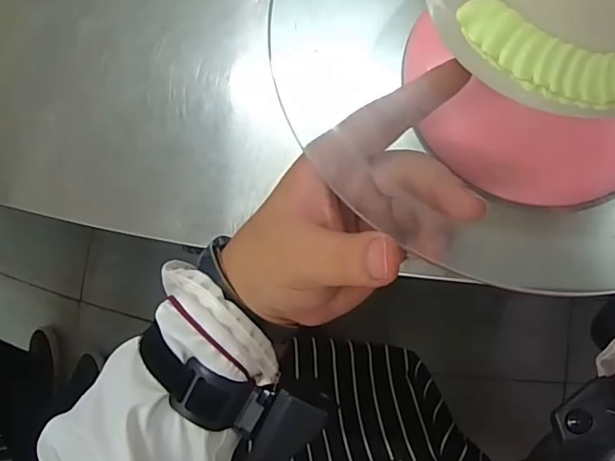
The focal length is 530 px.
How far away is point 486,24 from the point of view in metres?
0.15

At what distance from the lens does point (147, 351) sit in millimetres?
297

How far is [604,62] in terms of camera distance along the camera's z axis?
5.62 inches

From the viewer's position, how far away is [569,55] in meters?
0.15

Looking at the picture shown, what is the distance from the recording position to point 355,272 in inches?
8.34

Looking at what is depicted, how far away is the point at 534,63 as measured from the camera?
0.15 meters

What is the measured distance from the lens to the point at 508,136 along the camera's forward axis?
25.4cm

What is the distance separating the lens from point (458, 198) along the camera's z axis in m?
0.21

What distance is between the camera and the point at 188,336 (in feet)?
0.90
